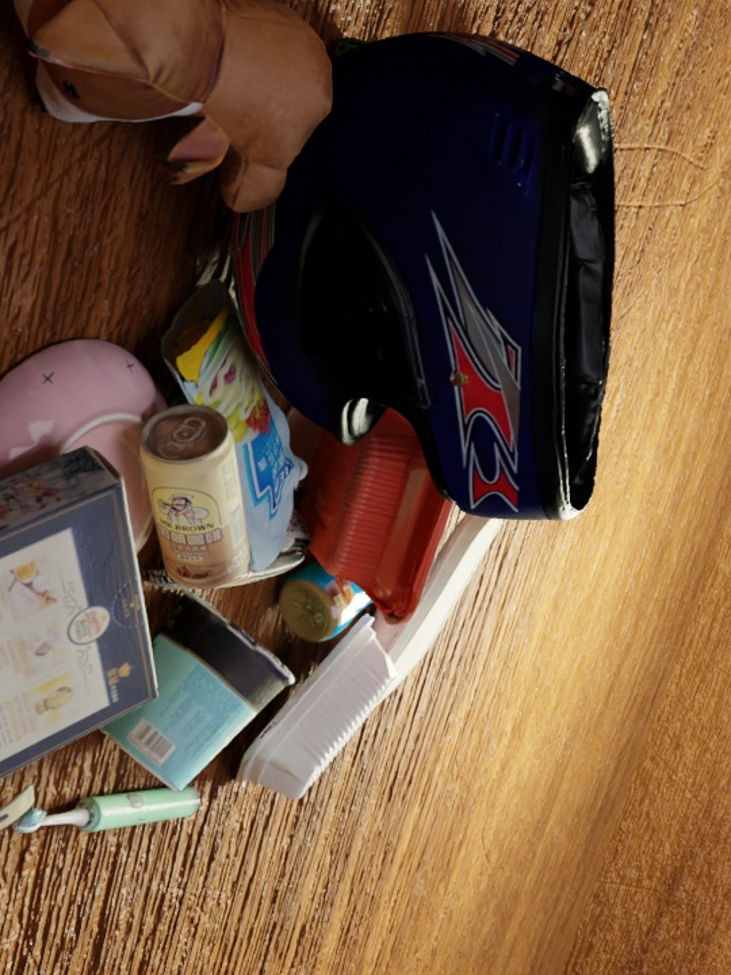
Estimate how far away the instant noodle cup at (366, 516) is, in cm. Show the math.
Opposite edges: (391, 410), (392, 622)
Actual span across the view ≈ 17.1 cm
Span in the image = √((392 − 391)² + (622 − 410)²) = 212 px
Focal length ≈ 1240 px
Depth = focal length × actual span ÷ span in the image = 1240 × 17.1 ÷ 212 = 100.0 cm
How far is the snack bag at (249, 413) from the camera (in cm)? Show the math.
Opposite edges: (188, 298), (288, 543)
Actual span across the view ≈ 18.4 cm
Span in the image = √((288 − 188)² + (543 − 298)²) = 265 px
Depth = focal length × actual span ÷ span in the image = 1240 × 18.4 ÷ 265 = 86.1 cm
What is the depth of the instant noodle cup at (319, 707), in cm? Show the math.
Opposite edges: (373, 619), (240, 780)
Actual span across the view ≈ 19.0 cm
Span in the image = √((373 − 240)² + (780 − 619)²) = 209 px
Depth = focal length × actual span ÷ span in the image = 1240 × 19.0 ÷ 209 = 112.7 cm
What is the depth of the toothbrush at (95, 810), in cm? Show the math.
Opposite edges: (14, 826), (199, 797)
Actual span across the view ≈ 14.5 cm
Span in the image = √((199 − 14)² + (826 − 797)²) = 187 px
Depth = focal length × actual span ÷ span in the image = 1240 × 14.5 ÷ 187 = 96.1 cm
